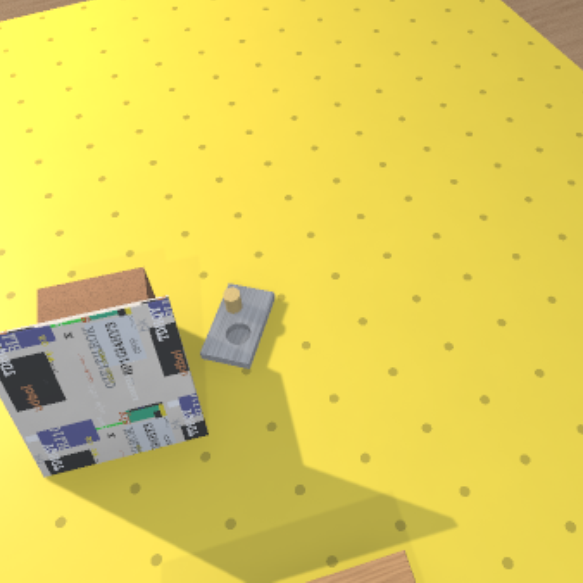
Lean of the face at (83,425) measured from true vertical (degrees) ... 17°
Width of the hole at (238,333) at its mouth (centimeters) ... 2.1 cm
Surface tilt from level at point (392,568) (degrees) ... 0°
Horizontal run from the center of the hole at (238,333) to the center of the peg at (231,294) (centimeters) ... 2.7 cm
